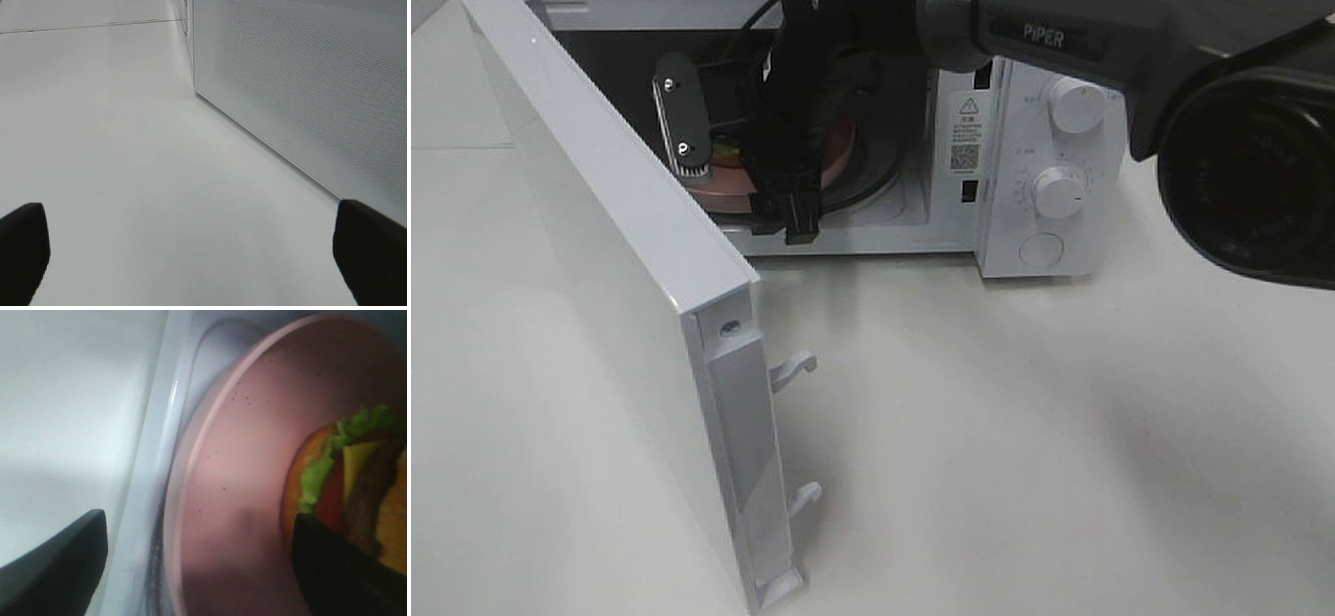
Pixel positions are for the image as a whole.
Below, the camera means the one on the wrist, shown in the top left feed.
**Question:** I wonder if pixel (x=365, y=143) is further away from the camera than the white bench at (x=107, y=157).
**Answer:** no

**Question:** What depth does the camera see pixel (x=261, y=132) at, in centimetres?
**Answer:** 32.5cm

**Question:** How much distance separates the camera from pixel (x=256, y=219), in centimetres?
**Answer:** 28.3cm

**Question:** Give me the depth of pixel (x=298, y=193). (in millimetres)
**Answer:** 296mm

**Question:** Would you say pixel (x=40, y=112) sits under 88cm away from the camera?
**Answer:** yes

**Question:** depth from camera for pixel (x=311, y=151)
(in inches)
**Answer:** 11.4in

